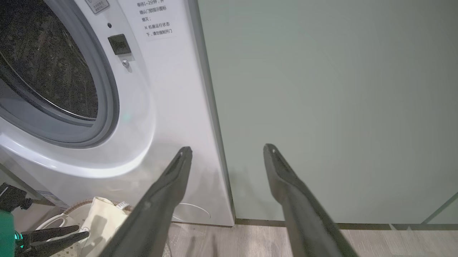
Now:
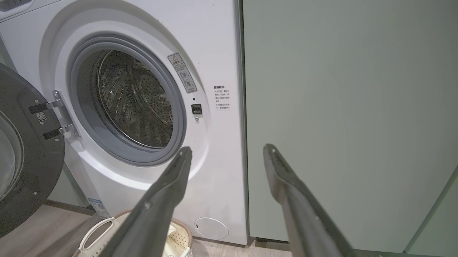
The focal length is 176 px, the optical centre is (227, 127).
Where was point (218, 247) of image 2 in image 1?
[201, 230]
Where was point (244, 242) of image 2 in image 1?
[231, 224]
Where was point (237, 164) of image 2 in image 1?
[204, 133]
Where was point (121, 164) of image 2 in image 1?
[53, 147]
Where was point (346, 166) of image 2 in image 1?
[375, 123]
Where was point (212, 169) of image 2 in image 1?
[170, 144]
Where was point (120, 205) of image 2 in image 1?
[74, 196]
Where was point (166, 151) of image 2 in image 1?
[98, 125]
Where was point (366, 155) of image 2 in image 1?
[409, 103]
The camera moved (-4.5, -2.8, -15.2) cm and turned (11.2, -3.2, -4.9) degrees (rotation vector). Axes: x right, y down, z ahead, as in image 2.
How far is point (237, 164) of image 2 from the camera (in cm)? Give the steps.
Match in image 1: (204, 133)
Lens distortion: small
With the camera's turn undone = (204, 133) rotated by (-11.2, 3.2, 4.9) degrees = (212, 166)
Disparity in x = 212 - 237 = -25 px
Pixels from centre = 212 - 227 = -15 px
Depth = (focal length · move right - pixels from centre · move ahead) / disparity = (176 · (-4.5) - (-15) · (-15.2)) / (-25) = (-792 - 228) / (-25) = -1020 / (-25) = 40.8 cm
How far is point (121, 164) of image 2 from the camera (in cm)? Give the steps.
Match in image 1: (53, 147)
Lens distortion: too large to triangulate
Estimated depth ≈ 53.3 cm
